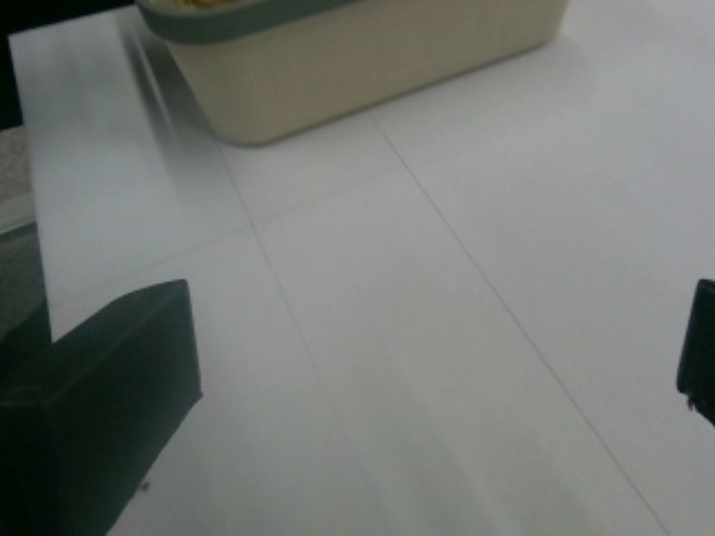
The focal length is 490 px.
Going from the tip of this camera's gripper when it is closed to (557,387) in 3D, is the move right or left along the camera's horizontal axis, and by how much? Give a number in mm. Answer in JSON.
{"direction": "right", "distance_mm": 70}

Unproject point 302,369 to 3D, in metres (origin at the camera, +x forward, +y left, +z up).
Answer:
(0.220, 0.024, -0.046)

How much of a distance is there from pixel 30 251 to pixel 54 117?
947 mm

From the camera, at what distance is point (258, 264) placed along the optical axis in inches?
9.95

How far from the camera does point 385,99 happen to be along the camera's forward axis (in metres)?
0.303

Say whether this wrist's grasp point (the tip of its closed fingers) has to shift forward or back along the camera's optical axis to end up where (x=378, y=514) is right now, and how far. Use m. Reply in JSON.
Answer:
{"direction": "forward", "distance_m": 0.075}

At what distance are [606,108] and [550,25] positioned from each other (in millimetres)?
69

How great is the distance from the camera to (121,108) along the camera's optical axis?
326mm

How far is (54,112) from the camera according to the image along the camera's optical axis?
0.327 meters

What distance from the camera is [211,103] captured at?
27.0 centimetres

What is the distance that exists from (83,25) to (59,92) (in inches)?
2.90

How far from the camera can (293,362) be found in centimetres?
22.3

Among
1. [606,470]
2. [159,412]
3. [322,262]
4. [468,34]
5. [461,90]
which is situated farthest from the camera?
[461,90]

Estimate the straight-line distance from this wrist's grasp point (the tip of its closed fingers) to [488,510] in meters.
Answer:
0.117

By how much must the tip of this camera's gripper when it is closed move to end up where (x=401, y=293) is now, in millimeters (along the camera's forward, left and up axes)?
(124, -5, -6)

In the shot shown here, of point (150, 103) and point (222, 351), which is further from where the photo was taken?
point (150, 103)

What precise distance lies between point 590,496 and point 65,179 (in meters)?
0.318

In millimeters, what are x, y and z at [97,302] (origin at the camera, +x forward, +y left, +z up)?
(251, 129, -17)

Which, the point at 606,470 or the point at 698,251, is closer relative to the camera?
the point at 606,470

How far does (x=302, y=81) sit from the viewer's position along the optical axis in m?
0.265

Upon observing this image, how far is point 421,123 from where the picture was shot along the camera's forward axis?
0.294m

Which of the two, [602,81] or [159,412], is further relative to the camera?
[602,81]

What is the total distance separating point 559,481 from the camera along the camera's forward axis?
0.185 meters

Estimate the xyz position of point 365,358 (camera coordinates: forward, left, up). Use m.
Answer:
(0.220, -0.004, -0.041)

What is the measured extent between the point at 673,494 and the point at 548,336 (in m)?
0.077

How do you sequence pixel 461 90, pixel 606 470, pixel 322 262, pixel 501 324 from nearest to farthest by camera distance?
pixel 606 470 → pixel 501 324 → pixel 322 262 → pixel 461 90
